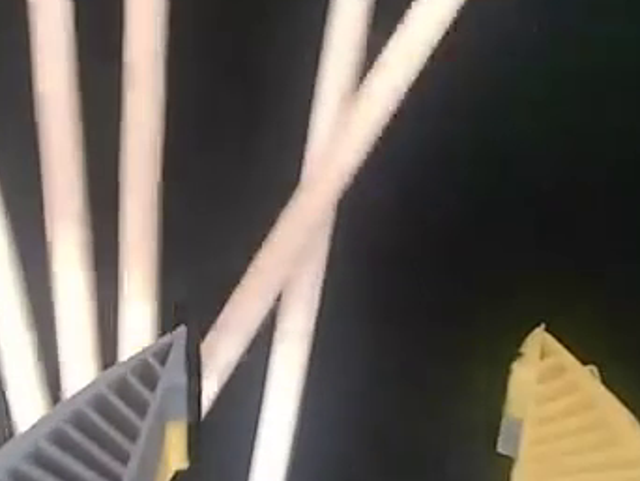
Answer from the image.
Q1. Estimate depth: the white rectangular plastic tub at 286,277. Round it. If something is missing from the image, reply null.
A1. null

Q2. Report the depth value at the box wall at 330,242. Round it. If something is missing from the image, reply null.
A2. null

